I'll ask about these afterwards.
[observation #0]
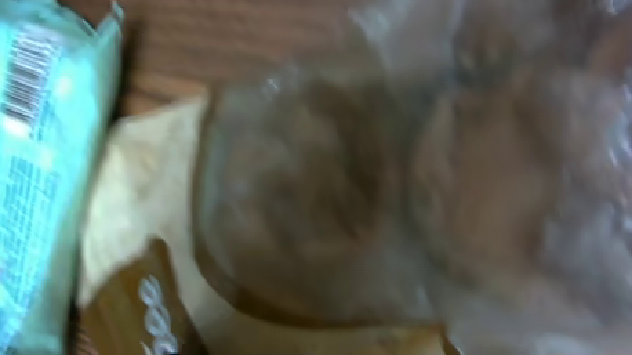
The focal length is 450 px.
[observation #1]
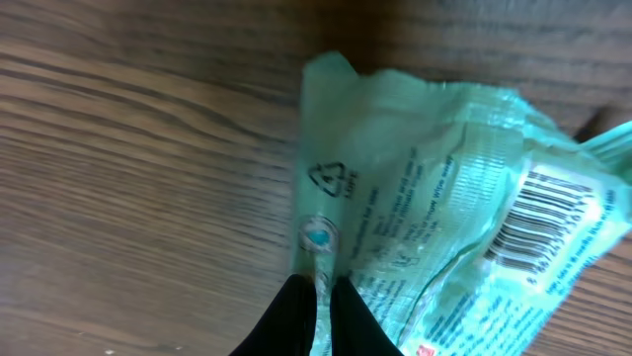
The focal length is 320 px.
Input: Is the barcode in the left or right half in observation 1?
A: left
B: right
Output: B
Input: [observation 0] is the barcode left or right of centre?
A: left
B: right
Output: A
